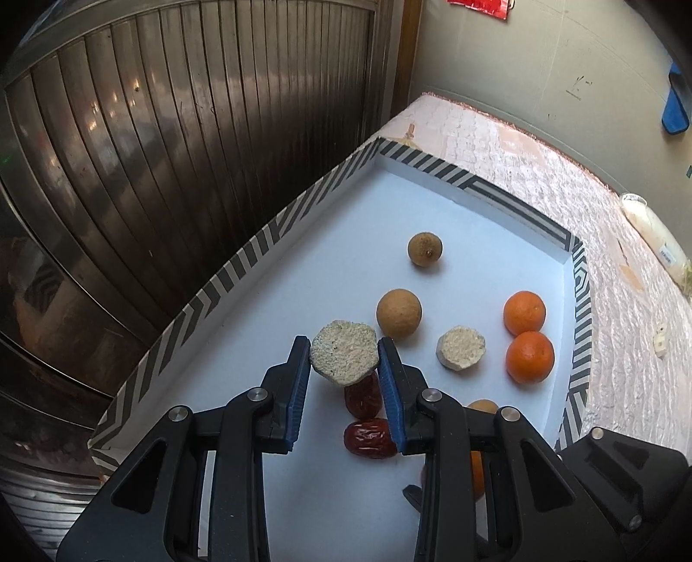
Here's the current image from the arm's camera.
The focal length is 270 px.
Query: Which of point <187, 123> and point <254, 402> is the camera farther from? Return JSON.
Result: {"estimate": "point <187, 123>"}
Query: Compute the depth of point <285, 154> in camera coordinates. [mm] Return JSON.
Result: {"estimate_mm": 350}
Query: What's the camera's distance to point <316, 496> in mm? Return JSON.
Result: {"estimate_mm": 102}
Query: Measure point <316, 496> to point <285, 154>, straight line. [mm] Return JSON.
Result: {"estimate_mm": 391}
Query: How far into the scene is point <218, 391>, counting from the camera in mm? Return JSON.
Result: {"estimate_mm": 130}
